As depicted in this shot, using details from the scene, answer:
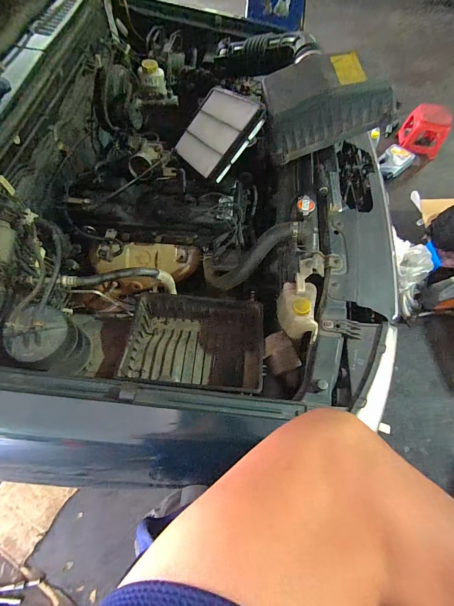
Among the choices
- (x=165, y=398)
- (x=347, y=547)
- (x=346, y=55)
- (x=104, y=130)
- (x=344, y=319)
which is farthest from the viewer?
(x=104, y=130)

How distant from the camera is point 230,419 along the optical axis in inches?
27.58

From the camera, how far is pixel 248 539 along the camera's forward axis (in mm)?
135

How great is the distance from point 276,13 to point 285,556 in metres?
2.378

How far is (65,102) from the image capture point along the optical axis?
862mm

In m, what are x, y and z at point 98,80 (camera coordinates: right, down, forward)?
(-0.459, -0.791, 1.031)

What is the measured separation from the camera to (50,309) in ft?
1.912

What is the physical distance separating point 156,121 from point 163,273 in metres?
0.758

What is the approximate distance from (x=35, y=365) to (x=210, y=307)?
423mm

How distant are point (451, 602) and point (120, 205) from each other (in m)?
0.962

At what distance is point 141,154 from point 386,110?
670 mm

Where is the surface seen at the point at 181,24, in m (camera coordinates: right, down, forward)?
(-0.175, -1.077, 1.119)

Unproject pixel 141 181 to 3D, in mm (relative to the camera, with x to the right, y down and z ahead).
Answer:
(-255, -362, 862)

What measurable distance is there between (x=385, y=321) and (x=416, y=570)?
0.557 m

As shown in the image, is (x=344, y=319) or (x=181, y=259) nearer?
(x=344, y=319)

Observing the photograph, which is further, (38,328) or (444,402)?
(444,402)

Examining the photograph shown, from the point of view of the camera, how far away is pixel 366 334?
2.069ft

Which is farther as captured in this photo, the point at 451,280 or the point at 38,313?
the point at 451,280

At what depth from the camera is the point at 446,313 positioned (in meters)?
1.722

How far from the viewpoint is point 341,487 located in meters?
0.167

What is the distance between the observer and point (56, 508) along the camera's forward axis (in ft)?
4.270

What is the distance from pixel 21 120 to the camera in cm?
68.9

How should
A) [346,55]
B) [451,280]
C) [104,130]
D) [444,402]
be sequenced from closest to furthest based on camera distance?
1. [346,55]
2. [104,130]
3. [444,402]
4. [451,280]
